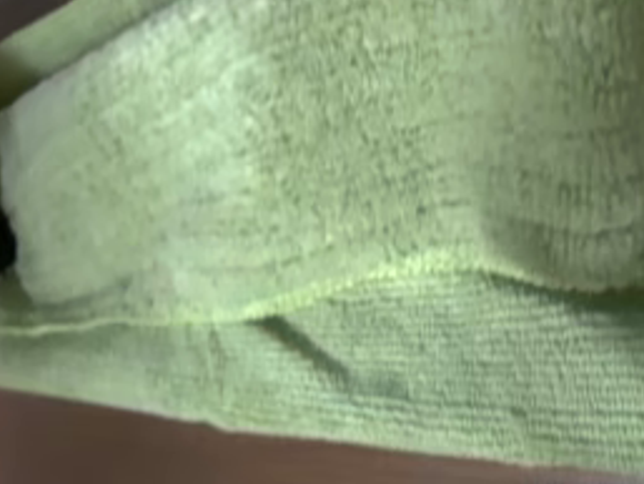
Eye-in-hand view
Quick one: depth of the point at (316, 367) (mm)? Roughly is fine. Answer in JSON.
Answer: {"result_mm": 169}
Quick one: depth of the point at (161, 309) (mm)? Roughly is fine. Answer in JSON.
Answer: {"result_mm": 210}
Quick one: depth of the point at (324, 84) (mm)? Roughly is fine. Answer in JSON.
Answer: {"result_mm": 151}
Quick one: depth of the point at (575, 420) (mm)? Roughly is fine. Answer in JSON.
Answer: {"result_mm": 122}
Quick one: depth of the point at (219, 159) (mm)? Roughly is fine. Answer in JSON.
Answer: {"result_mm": 179}
Quick one: depth of the point at (519, 442) (mm)? Roughly is fine. Answer in JSON.
Answer: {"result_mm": 132}
Find the depth of the point at (231, 149). [mm] Roughly is fine. Answer in JSON.
Answer: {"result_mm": 174}
